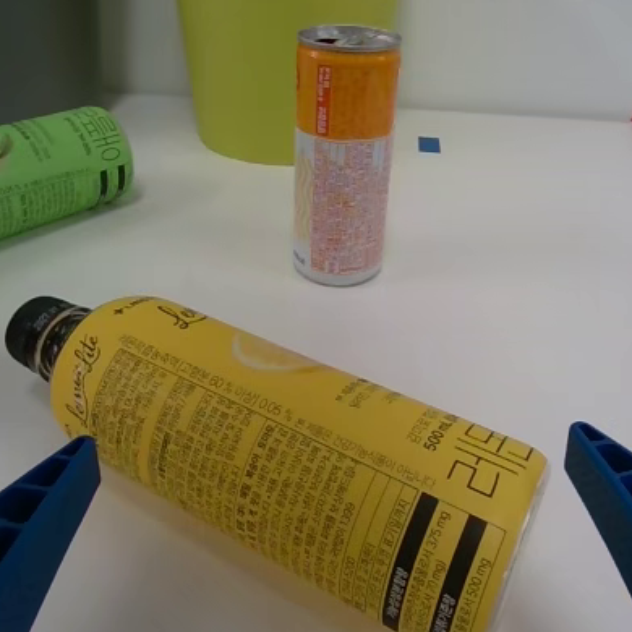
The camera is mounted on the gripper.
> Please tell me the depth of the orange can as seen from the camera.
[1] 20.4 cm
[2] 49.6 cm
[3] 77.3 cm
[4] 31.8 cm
4
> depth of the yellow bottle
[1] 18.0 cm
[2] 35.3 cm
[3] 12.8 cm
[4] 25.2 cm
1
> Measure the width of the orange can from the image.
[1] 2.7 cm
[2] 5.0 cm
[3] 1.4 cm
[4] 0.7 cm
2
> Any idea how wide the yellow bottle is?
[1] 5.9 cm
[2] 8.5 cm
1
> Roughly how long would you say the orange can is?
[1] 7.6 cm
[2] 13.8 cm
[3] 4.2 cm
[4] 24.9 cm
2
